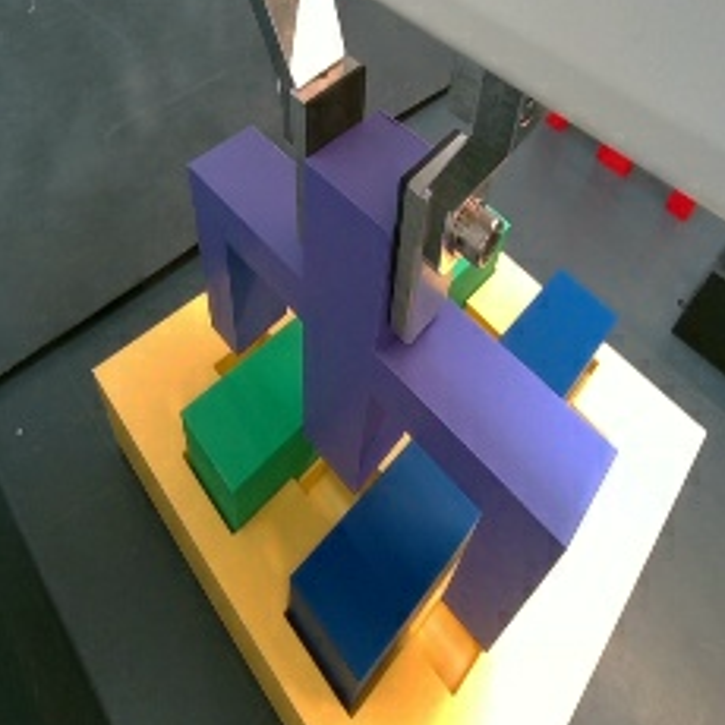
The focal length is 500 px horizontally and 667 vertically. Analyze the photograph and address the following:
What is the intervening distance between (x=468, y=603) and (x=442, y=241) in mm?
101

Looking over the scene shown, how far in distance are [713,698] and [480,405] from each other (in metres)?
0.224

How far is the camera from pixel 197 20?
13.64 inches

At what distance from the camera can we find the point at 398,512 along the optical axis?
0.195 metres

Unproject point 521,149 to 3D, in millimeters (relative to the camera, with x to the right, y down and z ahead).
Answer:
(156, -157, 490)

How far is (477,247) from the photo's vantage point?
11.3cm

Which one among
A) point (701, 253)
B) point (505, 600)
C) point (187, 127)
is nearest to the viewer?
point (505, 600)

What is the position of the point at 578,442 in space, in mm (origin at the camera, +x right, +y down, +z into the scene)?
(59, 16, 137)

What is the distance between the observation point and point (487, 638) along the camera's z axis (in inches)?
6.73

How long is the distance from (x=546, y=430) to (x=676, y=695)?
0.198 meters

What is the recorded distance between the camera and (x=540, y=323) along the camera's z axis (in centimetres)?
25.8

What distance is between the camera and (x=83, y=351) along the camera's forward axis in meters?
0.306

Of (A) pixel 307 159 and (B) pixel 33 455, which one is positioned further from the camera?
(B) pixel 33 455

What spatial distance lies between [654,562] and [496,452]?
0.219 meters

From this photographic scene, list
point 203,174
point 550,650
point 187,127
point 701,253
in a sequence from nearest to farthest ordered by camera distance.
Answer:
point 203,174 → point 550,650 → point 187,127 → point 701,253

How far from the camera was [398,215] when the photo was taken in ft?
0.392

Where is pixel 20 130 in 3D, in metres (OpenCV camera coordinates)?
(-0.204, -0.104, 0.282)

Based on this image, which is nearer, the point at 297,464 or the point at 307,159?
the point at 307,159

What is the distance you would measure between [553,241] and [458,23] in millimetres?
383

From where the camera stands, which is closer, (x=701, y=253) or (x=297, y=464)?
(x=297, y=464)

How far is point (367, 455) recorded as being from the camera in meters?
0.184

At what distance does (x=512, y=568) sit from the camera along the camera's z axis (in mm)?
142

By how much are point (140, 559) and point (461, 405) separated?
19.2 cm
